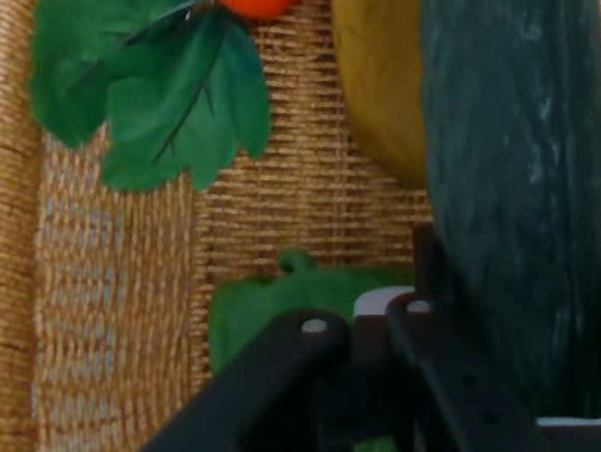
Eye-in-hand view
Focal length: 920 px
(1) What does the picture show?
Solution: A dark gripper reaches over a woven surface holding a long dark green item, a yellow-brown item, a green item with a stem, and a green leaf beside something orange.
(2) At what distance from the camera does the basket at (31,309) appear? Roughly is fine. Use a full sentence.
Solution: The distance between the lens and the basket at (31,309) is 330 mm.
(3) Tell me the distance between the green vegetable at (249,310) and the basket at (31,309). Roughly is fine. Use a full sentence.
Solution: Between the green vegetable at (249,310) and the basket at (31,309), the distance is 87 mm.
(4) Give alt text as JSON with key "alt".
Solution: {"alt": "Dark gripper above produce-like items and a green leaf on a woven surface"}
(5) The yellow-brown potato at (376,57) closer than 600 mm to the lens?
Solution: yes
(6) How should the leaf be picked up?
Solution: Pinch it lightly near its stem end so the thin leaf doesn't bend or tear.
